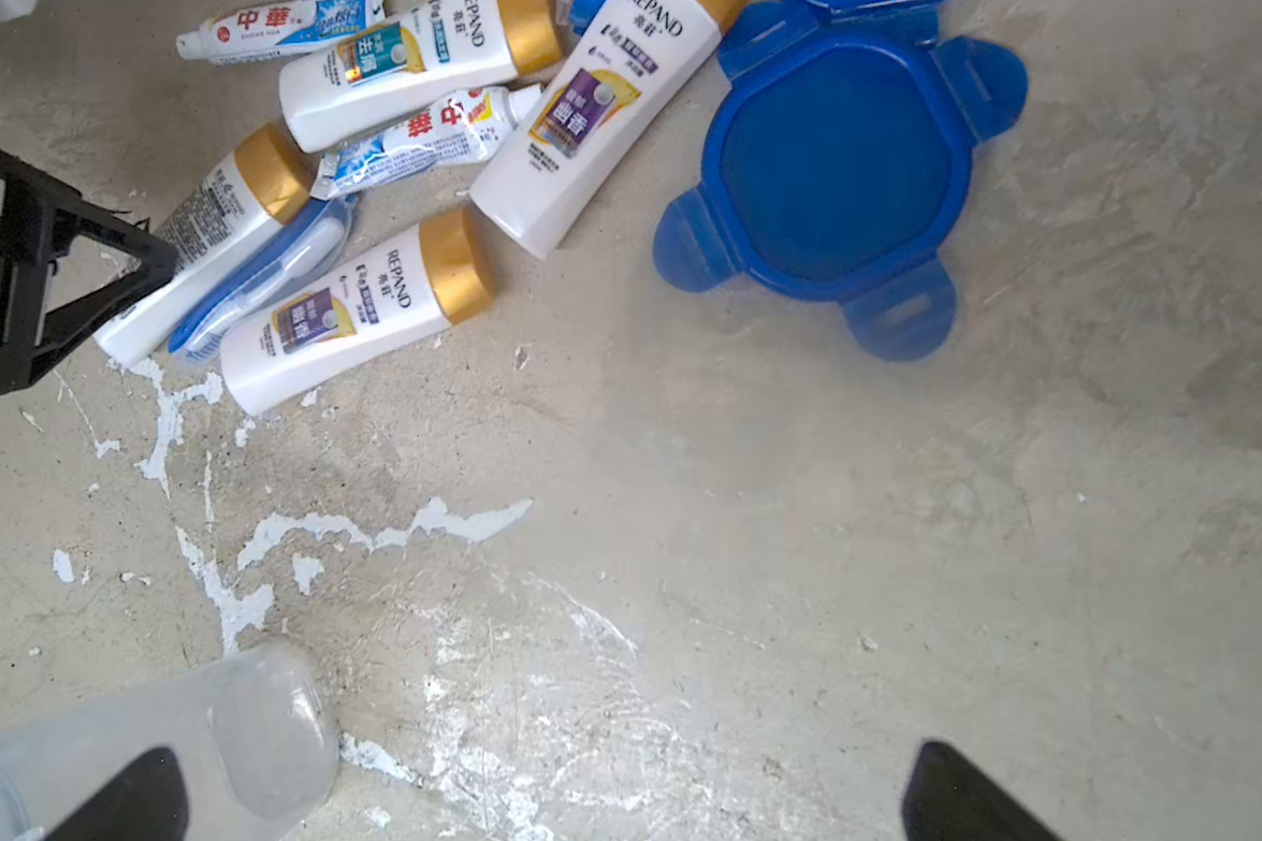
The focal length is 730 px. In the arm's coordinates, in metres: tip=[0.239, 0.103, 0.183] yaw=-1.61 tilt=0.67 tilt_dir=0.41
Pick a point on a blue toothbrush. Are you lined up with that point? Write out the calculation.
Blue toothbrush: at (262, 274)
Where the gripper would land if lowered straight down: (701, 595)
Gap right in the image ≈ -0.181 m
Gap up in the image ≈ 0.117 m
Image right, in the arm's axes = (cos(yaw), sin(yaw)) = (cos(-1.61), sin(-1.61)) = (-0.039, -0.999)
Image up, in the arm's axes = (-sin(yaw), cos(yaw)) = (0.999, -0.039)
Move = gap right × image right + gap up × image up = -0.181 × (-0.039, -0.999) + 0.117 × (0.999, -0.039) = (0.124, 0.176) m
Target = tip + move = (0.239, 0.103) + (0.124, 0.176) = (0.363, 0.279) m
Distance to move = √(0.124² + 0.176²) = 0.215 m
Lined up (within 0.02 m)? 0.215 ≥ 0.02, so no
